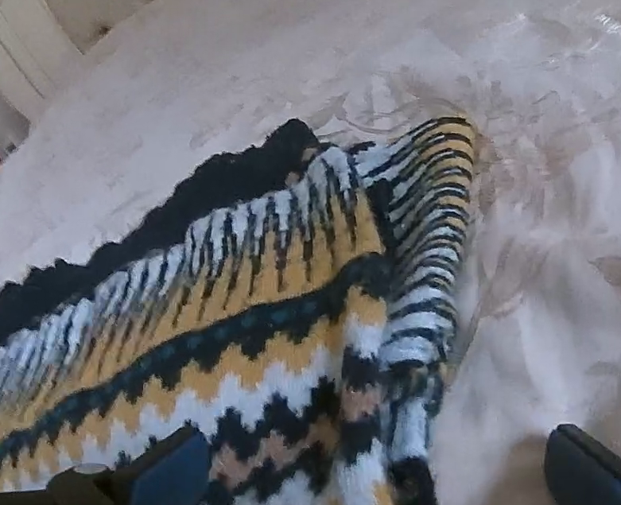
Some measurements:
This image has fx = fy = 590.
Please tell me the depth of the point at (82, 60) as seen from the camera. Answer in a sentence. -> Judging by eye, the point at (82, 60) is 1181 mm from the camera.
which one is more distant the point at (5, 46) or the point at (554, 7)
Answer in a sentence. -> Out of the point at (5, 46) and the point at (554, 7), the one further from the camera is the point at (5, 46).
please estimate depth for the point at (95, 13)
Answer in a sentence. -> Judging by eye, the point at (95, 13) is 1130 mm from the camera.
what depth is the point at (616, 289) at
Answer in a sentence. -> From where the picture was taken, the point at (616, 289) is about 154 mm away.
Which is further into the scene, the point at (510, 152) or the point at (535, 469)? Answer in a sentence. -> Between the point at (510, 152) and the point at (535, 469), the more distant from the lens is the point at (510, 152).
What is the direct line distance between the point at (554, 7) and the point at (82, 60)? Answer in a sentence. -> The vector from the point at (554, 7) to the point at (82, 60) has a length of 1108 mm.
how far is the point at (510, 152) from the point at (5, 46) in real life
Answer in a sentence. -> Measured point to point, the point at (5, 46) and the point at (510, 152) are 1294 mm apart.
